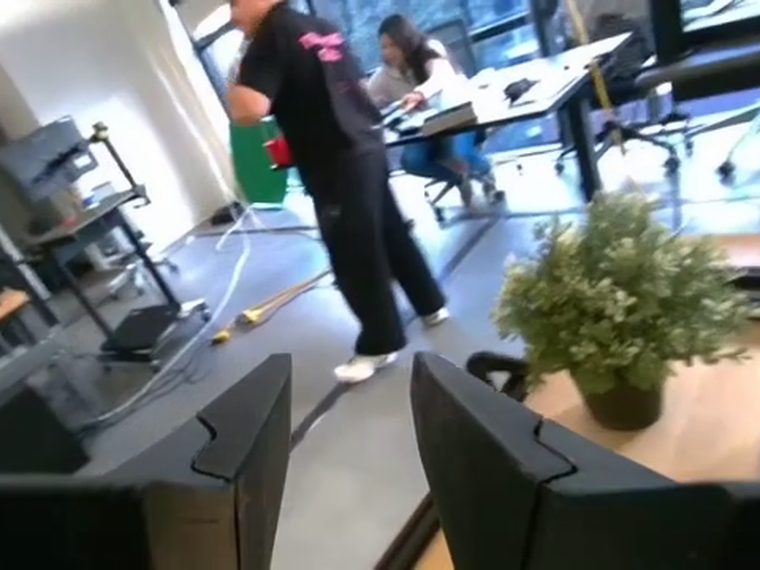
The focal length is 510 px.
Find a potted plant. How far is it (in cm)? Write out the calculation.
Pixel: (621, 309)
Edge pixels: (576, 223), (660, 381)
Size in the image = sqrt((660 - 576)**2 + (381 - 223)**2) = 179 px
Actual size ~ 13.9 cm
Distance from the camera = focal length * actual size / size in the image = 510 * 13.9 / 179 = 39.6 cm
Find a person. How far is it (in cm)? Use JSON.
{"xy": [336, 174], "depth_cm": 186.8}
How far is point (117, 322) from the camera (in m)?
4.081
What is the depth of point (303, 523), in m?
1.799
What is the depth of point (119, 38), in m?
5.151
